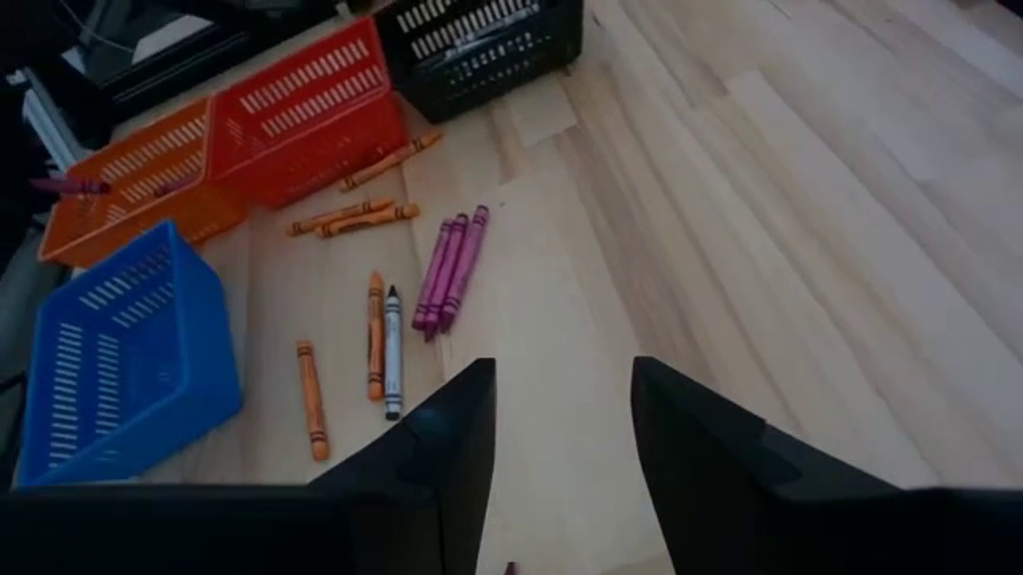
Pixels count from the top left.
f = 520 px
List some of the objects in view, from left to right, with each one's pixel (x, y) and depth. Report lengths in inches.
1. blue plastic basket: [133, 363]; 15.0 in
2. orange plastic basket: [154, 174]; 18.5 in
3. orange crayon: [309, 377]; 12.7 in
4. orange plastic basket: [325, 112]; 18.1 in
5. orange crayon: [371, 206]; 14.9 in
6. orange crayon: [376, 283]; 13.5 in
7. gray crayon: [394, 393]; 11.7 in
8. orange crayon: [398, 213]; 14.5 in
9. orange crayon: [419, 144]; 15.7 in
10. purple crayon: [432, 273]; 13.0 in
11. black plastic basket: [448, 58]; 17.2 in
12. purple crayon: [453, 248]; 13.2 in
13. purple crayon: [475, 232]; 13.3 in

